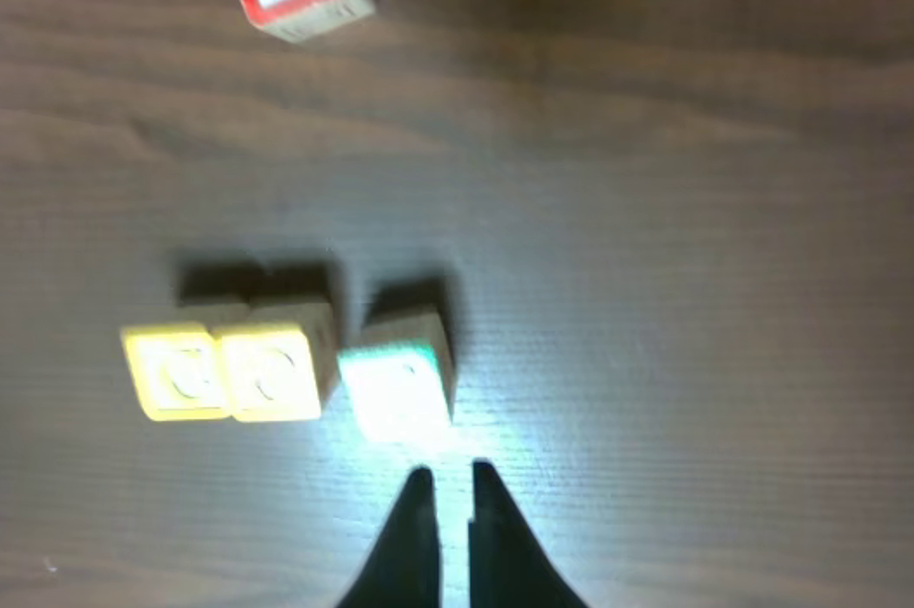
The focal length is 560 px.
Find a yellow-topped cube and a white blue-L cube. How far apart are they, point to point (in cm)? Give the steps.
Yellow-topped cube: pixel (172, 350), depth ≈ 17.5 cm
White blue-L cube: pixel (396, 368), depth ≈ 17.1 cm
Offset in the image plane ≈ 7.1 cm
Depth offset = 17.5 - 17.1 = 0.4 cm
Distance = √(offset in the image plane² + depth offset²) = √(7.1² + 0.4²) = 7.1 cm
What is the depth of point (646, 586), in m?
0.071
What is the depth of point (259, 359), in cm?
17.4
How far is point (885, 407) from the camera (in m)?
0.192
